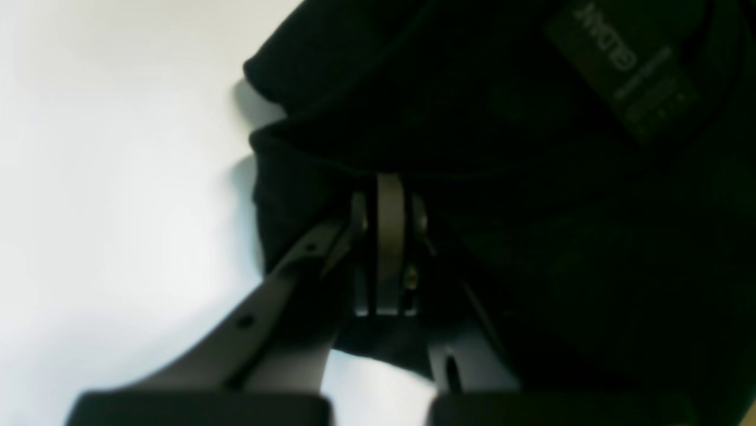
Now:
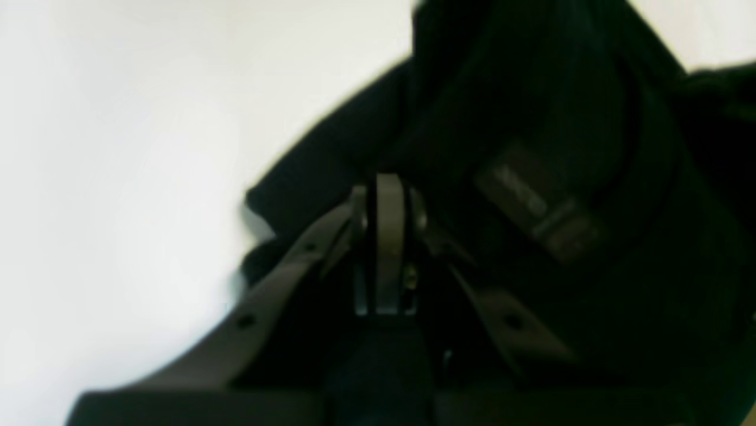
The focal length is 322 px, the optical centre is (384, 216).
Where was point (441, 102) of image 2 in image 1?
out of view
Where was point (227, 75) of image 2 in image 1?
out of view
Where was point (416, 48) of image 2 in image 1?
out of view
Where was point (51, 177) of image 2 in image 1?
out of view
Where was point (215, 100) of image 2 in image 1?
out of view
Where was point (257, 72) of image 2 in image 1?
out of view
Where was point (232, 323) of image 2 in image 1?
on the gripper
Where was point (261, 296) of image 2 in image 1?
on the gripper
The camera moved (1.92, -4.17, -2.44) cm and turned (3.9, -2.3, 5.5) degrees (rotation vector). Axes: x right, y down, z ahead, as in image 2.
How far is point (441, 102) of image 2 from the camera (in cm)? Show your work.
Match in image 1: out of view, so can't triangulate
Depth ~ 13.2 cm
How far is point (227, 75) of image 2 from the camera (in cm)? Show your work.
Match in image 1: out of view, so can't triangulate
Depth ~ 13.4 cm
